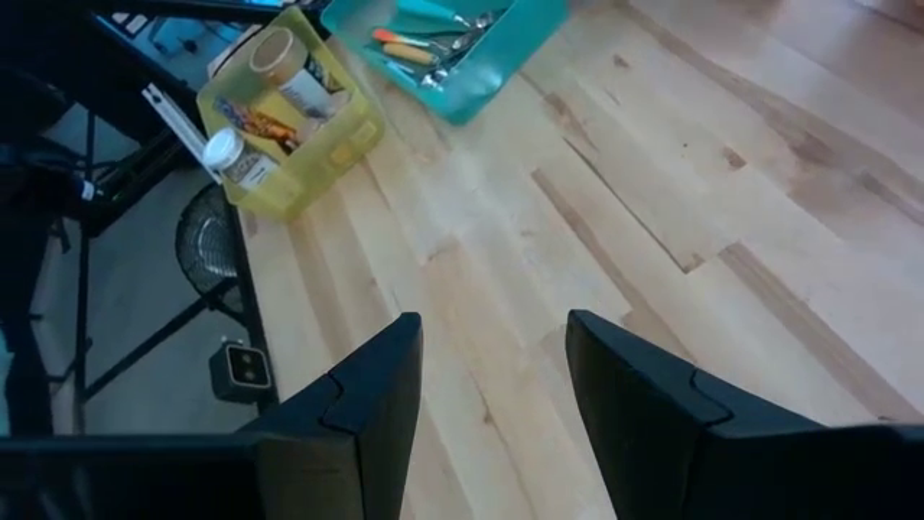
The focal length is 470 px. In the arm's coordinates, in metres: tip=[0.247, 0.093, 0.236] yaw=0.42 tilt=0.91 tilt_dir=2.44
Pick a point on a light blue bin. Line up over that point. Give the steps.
Light blue bin: pixel (467, 101)
Spot straight below the gripper: (660, 425)
Offset right in the image ~ -0.124 m
Offset up in the image ~ 0.305 m
Image right, in the arm's axes = (cos(yaw), sin(yaw)) = (cos(0.42), sin(0.42)) = (0.913, 0.408)
Image up, in the arm's axes = (-sin(yaw), cos(yaw)) = (-0.408, 0.913)
Move = offset right * image right + offset up * image up = -0.124 * (0.913, 0.408) + 0.305 * (-0.408, 0.913) = (-0.238, 0.228) m
New position = tip + move = (0.247, 0.093) + (-0.238, 0.228) = (0.009, 0.321) m
Length of the move = sqrt((-0.238)**2 + 0.228**2) = 0.330 m
Already lined up (within 0.02 m)? 0.330 >= 0.02, so no
